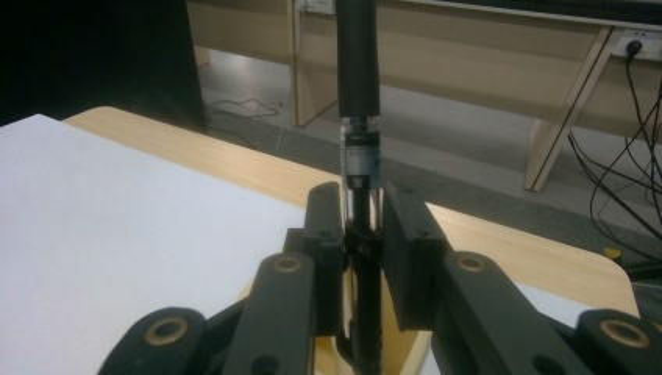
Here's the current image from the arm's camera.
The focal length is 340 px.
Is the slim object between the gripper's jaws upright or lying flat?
It is upright.
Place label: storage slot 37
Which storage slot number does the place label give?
Slot 37
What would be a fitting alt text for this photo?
A black gripper holds a slim dark object upright above a light wood table partly covered in white.
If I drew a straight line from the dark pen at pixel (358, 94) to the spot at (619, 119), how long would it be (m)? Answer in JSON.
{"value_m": 1.56}
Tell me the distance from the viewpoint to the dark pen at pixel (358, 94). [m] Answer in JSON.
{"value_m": 0.09}
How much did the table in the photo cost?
Can't tell from the photo.
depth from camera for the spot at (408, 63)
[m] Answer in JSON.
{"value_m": 1.39}
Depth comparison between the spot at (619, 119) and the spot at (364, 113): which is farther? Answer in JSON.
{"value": "spot at (619, 119)"}
